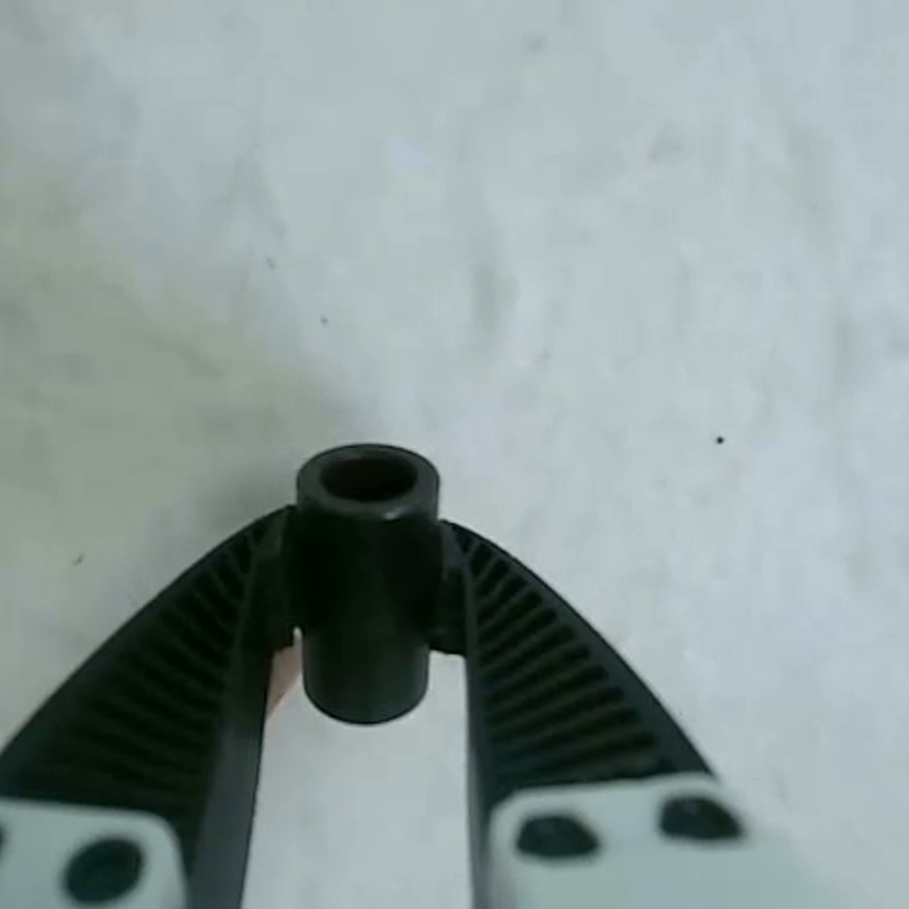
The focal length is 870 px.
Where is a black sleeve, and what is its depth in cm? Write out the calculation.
Position in the image: (365, 599)
Edge pixels: (365, 444), (365, 724)
Size in the image = 724 - 444 = 280 px
Physical size ~ 4.1 cm
Depth = focal length * physical size / size in the image = 870 * 4.1 / 280 = 12.7 cm
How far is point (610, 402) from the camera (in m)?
0.144
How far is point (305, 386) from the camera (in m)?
0.141
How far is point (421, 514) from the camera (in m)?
0.114
